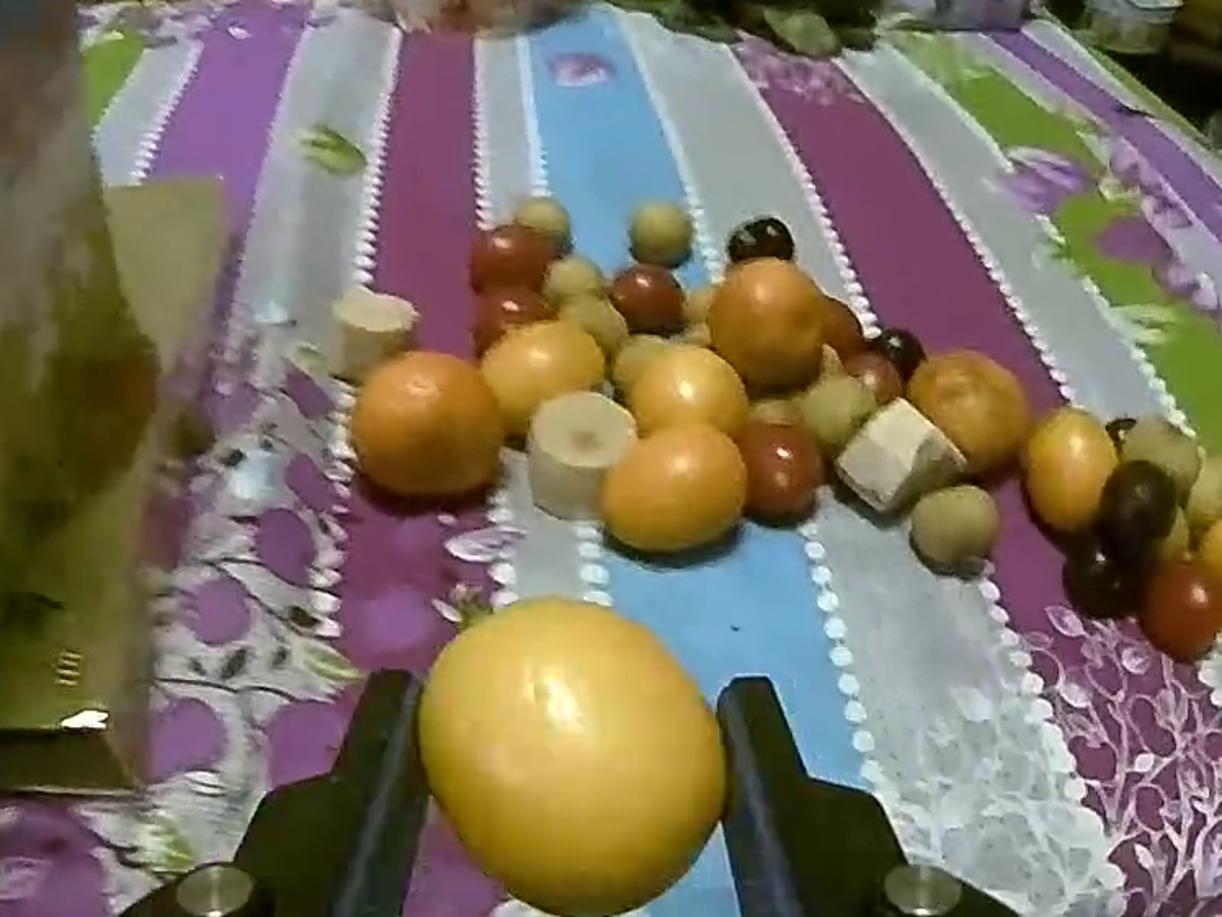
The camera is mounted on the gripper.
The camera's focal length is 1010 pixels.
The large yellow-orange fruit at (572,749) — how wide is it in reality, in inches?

Approx. 1.2 inches

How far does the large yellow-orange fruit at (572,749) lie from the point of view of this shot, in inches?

Approx. 3.9 inches

